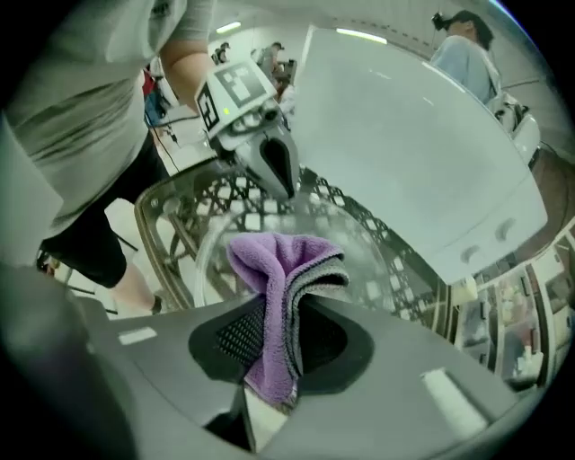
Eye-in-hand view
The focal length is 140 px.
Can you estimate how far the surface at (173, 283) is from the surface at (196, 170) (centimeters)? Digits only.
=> 22.7
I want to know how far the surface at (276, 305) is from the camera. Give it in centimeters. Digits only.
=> 8.5
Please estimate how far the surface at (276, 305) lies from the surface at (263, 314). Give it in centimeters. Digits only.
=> 1.2
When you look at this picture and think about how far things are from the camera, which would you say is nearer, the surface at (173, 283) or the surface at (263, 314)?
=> surface at (263, 314)
